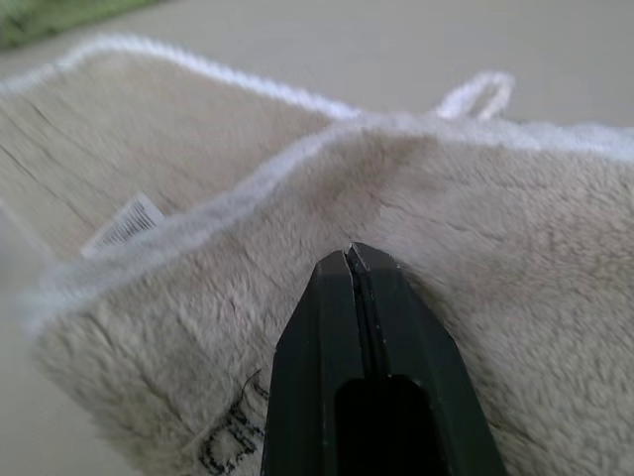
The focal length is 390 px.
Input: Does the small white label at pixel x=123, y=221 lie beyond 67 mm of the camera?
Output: Yep
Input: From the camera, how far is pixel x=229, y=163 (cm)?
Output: 12.9
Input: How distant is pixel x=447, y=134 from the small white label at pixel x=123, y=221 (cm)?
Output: 9.9
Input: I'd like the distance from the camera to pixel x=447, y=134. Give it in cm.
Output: 11.0
